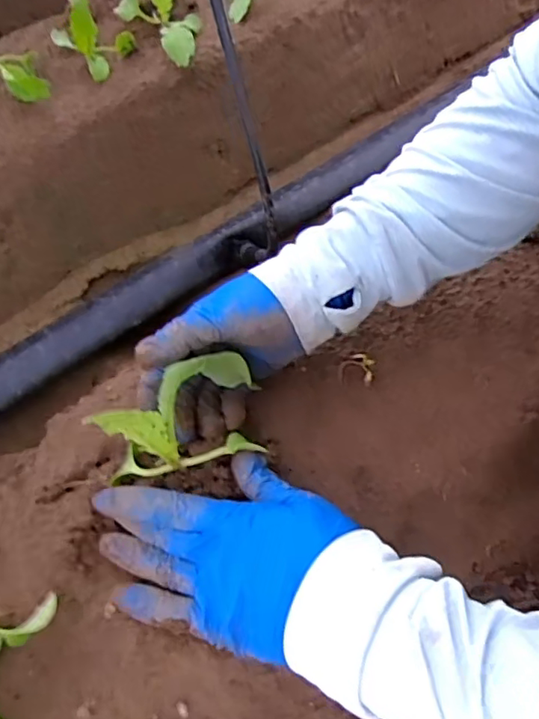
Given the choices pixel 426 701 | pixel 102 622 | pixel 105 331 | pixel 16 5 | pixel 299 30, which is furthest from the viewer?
pixel 16 5

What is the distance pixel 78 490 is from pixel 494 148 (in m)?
0.33

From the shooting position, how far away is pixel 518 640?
0.736ft

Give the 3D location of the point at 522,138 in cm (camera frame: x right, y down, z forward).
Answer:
(14.4, -12.6, 32.4)

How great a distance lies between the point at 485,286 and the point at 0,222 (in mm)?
459

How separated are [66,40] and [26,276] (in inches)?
10.43

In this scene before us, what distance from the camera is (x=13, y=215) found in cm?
55.9

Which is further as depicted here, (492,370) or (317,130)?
(317,130)

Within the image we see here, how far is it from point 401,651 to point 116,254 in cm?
50.7

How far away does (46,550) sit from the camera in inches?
13.62

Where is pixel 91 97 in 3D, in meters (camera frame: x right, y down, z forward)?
(-0.185, -0.272, 0.578)

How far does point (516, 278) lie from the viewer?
0.45 m

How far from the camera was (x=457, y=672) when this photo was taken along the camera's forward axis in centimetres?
22.3

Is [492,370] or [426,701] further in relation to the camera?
[492,370]

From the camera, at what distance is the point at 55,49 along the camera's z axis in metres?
0.61

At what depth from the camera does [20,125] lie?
55.4 centimetres

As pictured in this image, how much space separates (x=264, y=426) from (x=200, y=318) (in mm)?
96

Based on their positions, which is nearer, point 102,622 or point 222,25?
point 102,622

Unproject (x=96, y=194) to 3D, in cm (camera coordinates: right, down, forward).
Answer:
(-18.5, -17.7, 59.7)

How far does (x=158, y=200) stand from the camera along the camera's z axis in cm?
64.2

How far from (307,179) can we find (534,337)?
357 mm

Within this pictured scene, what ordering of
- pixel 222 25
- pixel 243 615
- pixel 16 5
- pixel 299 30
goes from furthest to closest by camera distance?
1. pixel 16 5
2. pixel 299 30
3. pixel 222 25
4. pixel 243 615

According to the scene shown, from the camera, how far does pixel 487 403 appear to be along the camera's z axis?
39.0cm
